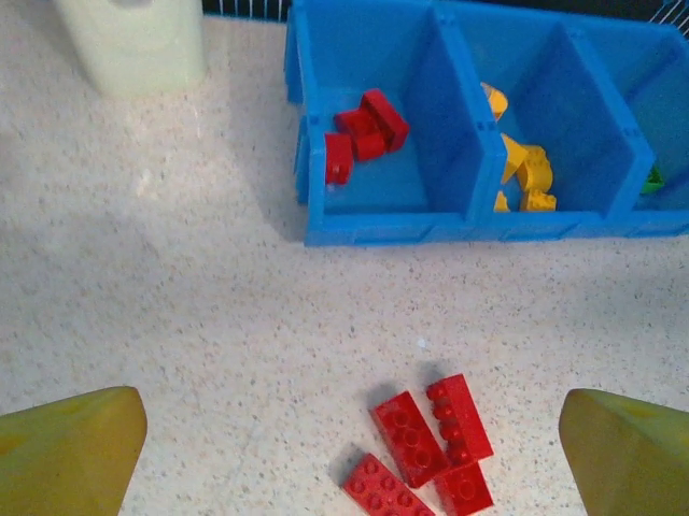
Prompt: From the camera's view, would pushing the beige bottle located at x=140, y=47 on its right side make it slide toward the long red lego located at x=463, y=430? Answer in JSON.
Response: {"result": "no"}

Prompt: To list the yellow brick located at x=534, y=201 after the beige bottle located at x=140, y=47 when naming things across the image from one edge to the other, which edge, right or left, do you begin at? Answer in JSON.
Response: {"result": "left"}

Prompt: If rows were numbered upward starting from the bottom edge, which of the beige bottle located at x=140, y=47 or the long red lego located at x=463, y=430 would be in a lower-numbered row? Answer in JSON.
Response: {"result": "the long red lego"}

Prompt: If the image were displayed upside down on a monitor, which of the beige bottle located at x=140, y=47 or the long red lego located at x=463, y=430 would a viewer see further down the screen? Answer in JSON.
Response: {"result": "the beige bottle"}

